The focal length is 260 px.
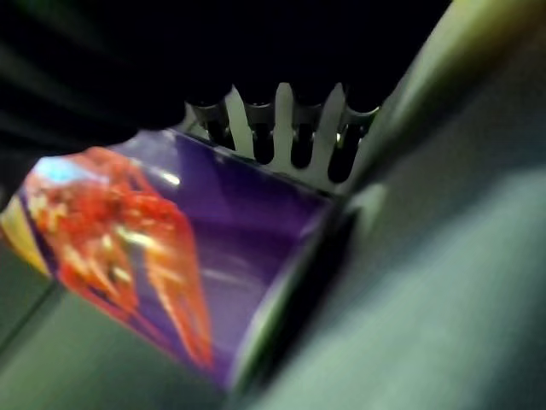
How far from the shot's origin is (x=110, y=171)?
114 mm

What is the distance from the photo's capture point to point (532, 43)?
2.49 inches

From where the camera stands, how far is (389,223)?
8.4 cm

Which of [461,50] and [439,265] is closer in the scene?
[439,265]

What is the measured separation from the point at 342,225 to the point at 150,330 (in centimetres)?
10.3

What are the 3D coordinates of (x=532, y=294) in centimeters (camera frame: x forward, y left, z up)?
(4.4, -4.6, -1.4)

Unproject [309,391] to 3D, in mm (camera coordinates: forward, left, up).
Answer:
(80, -13, -55)

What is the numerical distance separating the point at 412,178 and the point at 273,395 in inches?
3.62

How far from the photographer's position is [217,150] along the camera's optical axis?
0.114m

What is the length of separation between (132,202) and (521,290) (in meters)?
0.133

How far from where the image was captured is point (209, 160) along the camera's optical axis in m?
0.115

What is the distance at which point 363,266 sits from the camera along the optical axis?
0.084m

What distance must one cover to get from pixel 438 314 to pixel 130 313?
0.416 ft

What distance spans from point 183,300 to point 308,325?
6.1 centimetres

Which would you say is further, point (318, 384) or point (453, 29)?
point (453, 29)

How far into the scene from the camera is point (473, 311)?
1.98 inches

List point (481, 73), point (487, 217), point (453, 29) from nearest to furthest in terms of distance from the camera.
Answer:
1. point (487, 217)
2. point (481, 73)
3. point (453, 29)

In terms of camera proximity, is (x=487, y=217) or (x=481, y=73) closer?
(x=487, y=217)

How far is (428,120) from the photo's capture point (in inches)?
3.60

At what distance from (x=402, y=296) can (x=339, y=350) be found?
0.026 m

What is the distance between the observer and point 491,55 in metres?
0.076

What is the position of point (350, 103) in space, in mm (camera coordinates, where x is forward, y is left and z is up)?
(77, -25, 33)

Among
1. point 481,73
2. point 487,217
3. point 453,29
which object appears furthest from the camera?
point 453,29
